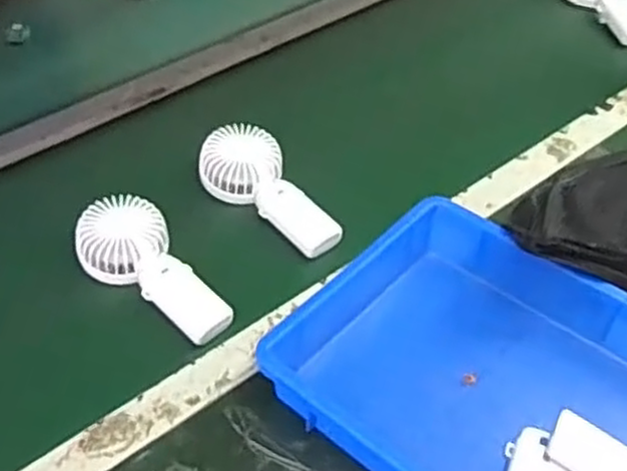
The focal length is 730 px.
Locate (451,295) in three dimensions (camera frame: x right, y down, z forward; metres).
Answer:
(0.122, 0.054, 0.676)

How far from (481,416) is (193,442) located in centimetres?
22.9

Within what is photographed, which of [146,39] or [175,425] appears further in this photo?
[146,39]

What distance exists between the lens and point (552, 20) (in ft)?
3.674

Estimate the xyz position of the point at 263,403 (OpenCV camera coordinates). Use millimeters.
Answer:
(-42, 138, 599)

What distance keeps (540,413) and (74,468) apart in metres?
0.365

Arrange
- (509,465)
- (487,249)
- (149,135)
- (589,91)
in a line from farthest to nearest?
(589,91), (149,135), (487,249), (509,465)

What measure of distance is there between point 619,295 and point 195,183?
1.416 feet

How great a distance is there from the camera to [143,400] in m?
0.587

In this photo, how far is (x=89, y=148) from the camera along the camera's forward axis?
85.6 cm

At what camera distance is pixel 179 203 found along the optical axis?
2.585 feet

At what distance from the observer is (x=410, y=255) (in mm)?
687

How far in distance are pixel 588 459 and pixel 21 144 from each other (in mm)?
669

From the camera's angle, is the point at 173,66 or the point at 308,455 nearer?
the point at 308,455

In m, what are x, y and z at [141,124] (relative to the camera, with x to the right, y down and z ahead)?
(-0.215, -0.137, 0.890)

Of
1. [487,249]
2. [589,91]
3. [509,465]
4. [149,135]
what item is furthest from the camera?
[589,91]

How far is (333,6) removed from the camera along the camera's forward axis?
1081 millimetres

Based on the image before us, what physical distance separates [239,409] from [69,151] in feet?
1.378

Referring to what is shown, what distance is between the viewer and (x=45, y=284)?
0.696 metres

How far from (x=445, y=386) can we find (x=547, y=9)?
0.733 metres

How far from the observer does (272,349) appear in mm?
562

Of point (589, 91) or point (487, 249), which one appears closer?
point (487, 249)

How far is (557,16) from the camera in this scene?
1124 mm
